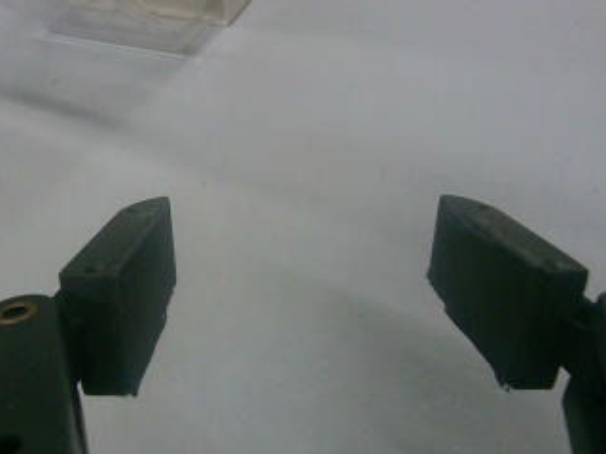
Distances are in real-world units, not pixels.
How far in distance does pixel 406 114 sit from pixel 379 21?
72mm

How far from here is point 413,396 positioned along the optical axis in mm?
125

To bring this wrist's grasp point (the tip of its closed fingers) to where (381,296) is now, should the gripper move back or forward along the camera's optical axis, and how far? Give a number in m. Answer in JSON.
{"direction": "forward", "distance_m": 0.030}

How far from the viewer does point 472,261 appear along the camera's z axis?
0.087 metres

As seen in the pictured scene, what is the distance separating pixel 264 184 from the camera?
173mm

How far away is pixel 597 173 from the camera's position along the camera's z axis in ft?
0.522

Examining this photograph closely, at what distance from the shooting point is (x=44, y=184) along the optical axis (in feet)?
0.618

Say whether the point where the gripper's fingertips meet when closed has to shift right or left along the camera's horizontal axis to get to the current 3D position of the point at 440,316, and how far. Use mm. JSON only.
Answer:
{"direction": "right", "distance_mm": 44}

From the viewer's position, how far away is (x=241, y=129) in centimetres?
19.2

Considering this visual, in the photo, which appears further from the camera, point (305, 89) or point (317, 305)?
point (305, 89)

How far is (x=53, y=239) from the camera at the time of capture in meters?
0.171

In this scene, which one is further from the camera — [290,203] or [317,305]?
[290,203]

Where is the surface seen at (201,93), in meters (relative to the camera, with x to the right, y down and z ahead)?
(-0.053, -0.069, 0.209)

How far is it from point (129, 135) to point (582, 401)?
199mm

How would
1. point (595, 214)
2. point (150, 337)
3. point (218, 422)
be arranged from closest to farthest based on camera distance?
point (150, 337), point (218, 422), point (595, 214)

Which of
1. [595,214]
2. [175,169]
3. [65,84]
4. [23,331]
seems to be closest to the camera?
[23,331]

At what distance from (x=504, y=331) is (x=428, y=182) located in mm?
94

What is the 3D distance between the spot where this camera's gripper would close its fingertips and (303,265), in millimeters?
39

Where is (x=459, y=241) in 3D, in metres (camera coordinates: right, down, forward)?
(0.033, 0.003, 0.091)

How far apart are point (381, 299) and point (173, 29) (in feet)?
0.665

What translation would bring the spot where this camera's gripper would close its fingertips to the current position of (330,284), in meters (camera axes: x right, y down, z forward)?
(0.009, 0.014, 0.034)

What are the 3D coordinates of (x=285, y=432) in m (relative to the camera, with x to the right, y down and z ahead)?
(-0.006, 0.062, 0.123)

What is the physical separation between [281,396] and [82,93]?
0.197m

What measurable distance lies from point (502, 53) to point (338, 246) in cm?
12.8

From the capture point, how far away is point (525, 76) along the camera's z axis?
7.46 inches

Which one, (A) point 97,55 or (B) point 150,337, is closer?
(B) point 150,337

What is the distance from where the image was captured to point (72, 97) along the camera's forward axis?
222mm
